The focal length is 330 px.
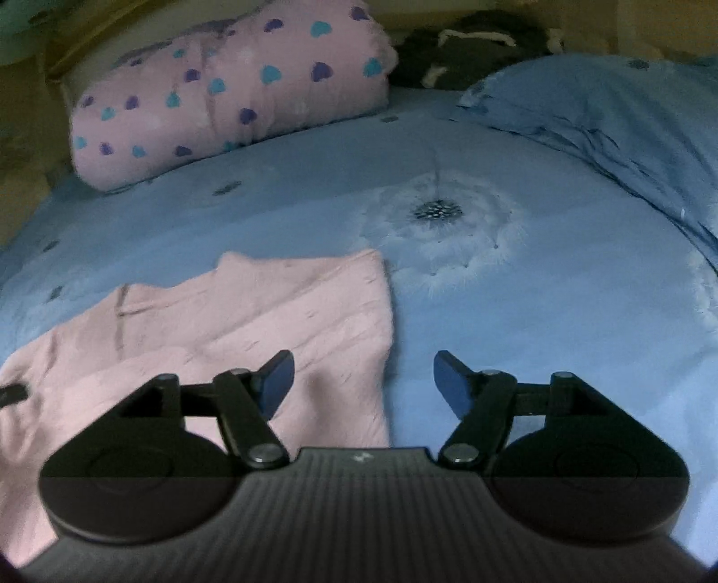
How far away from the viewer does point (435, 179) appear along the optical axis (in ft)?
1.223

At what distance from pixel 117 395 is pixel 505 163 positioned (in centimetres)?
47.7

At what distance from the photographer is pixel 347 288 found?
23.0cm

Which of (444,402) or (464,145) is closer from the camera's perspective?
(444,402)

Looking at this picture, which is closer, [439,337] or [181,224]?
[439,337]

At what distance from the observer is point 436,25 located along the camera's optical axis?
2.845 ft

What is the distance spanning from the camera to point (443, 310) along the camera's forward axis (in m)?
0.221

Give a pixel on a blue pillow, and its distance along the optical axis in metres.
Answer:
(606, 117), 0.320 metres

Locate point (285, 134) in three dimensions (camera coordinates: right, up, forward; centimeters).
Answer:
(-17.9, 31.9, 69.8)

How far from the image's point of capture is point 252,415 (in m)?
0.069

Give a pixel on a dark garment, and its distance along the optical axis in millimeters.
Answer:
(467, 58), 762 millimeters

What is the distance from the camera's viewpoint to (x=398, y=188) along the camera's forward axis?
0.366 metres

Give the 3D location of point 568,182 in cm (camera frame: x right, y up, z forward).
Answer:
(23.0, 10.5, 31.7)

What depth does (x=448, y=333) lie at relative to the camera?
0.205 meters

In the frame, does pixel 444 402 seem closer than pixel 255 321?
Yes

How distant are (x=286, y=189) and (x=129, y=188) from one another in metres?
0.595

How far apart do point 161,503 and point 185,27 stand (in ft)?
4.769

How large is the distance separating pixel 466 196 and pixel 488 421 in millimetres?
298

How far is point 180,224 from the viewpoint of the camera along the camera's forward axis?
446 millimetres

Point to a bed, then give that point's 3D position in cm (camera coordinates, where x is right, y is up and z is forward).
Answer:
(314,215), at (-5.3, 6.3, 34.8)
